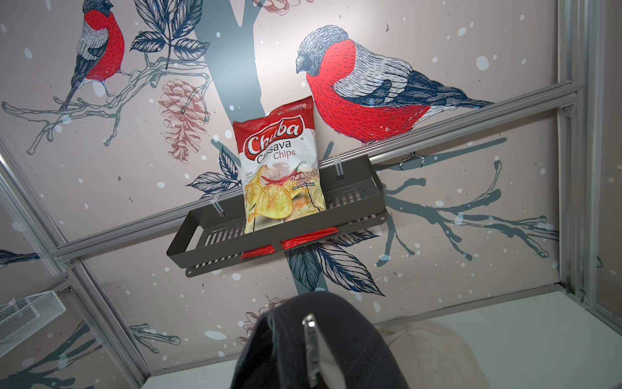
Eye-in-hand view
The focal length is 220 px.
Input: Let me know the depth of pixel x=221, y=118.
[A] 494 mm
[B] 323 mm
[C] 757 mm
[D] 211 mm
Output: A
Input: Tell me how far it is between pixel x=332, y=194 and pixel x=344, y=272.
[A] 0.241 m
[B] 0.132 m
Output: A
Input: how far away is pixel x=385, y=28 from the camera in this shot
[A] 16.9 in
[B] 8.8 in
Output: A
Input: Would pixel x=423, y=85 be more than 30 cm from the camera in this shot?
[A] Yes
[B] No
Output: A
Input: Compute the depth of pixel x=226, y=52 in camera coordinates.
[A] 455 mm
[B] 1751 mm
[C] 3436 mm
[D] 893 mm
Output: A
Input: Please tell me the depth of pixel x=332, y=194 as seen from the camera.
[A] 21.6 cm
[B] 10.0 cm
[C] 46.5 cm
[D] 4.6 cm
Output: C
